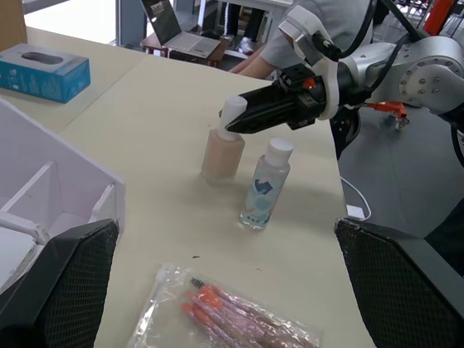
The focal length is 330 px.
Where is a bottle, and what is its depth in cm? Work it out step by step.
Pixel: (222, 146)
Endpoints: (217, 182), (236, 95)
Apparent size = √((236 − 217)² + (182 − 95)²) = 89 px
True size ≈ 10.7 cm
Depth = focal length × true size ÷ apparent size = 330 × 10.7 ÷ 89 = 39.7 cm
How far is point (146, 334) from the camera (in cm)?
25.3
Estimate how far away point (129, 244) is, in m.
0.318
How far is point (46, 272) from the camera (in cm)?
6.5
